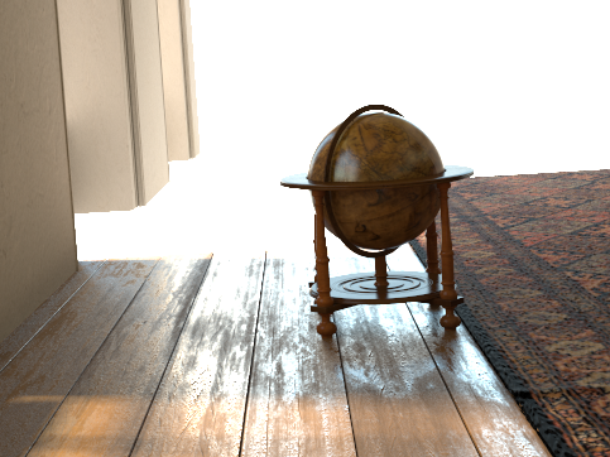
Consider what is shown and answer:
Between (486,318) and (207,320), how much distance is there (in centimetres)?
193

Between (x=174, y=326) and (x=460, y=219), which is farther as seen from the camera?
(x=460, y=219)

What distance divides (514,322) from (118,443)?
290 cm

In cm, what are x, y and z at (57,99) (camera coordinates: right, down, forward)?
(-217, -114, 972)

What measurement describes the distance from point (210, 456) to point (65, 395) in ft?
4.62

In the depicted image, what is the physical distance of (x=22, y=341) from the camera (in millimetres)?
7498

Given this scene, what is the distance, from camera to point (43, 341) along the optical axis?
7.46 meters

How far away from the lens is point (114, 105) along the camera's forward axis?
46.9 ft

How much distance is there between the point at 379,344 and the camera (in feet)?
22.7

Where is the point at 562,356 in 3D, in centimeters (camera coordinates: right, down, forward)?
(143, 71, 632)

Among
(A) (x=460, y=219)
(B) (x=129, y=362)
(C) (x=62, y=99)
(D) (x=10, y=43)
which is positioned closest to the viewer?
(B) (x=129, y=362)

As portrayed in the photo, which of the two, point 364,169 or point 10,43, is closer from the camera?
point 364,169

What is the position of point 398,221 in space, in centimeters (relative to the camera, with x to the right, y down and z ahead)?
(59, -5, 708)

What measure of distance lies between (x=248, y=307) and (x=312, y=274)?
4.15 feet

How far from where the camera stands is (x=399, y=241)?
23.8 feet

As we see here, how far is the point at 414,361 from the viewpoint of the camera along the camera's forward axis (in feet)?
21.2

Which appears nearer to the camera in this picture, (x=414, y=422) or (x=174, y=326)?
(x=414, y=422)

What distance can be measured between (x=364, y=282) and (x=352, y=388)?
1.73 m

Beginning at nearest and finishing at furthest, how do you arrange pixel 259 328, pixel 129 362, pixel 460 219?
1. pixel 129 362
2. pixel 259 328
3. pixel 460 219

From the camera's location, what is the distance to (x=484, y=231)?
35.6ft

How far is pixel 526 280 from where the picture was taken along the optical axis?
841cm

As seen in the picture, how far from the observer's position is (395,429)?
17.4 ft

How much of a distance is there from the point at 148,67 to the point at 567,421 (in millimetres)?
11871
